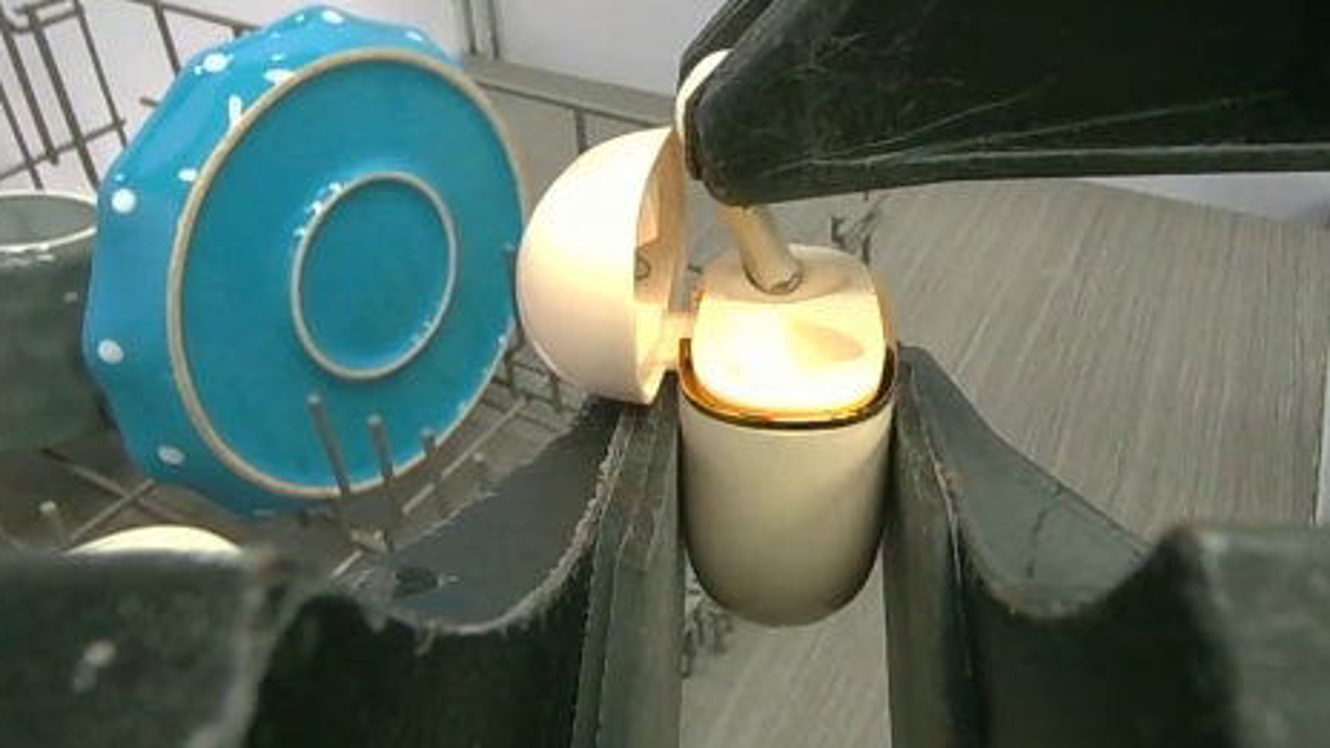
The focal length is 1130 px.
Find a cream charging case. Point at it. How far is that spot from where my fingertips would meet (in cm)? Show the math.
Where the fingertips would meet: pixel (786, 367), depth ≈ 14.9 cm
Cream charging case: pixel (786, 374), depth ≈ 11.1 cm
Ahead = object depth − fingertip depth = 11.1 − 14.9 = -3.8 cm
Right of the fingertips ≈ 0.1 cm
Down from the fingertips ≈ -0.4 cm
Total distance = √(ahead² + right² + down²) = √((-3.8)² + 0.1² + (-0.4)²) = 3.8 cm
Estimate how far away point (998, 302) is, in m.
0.66
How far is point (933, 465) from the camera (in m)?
0.10
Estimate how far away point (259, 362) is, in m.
0.38
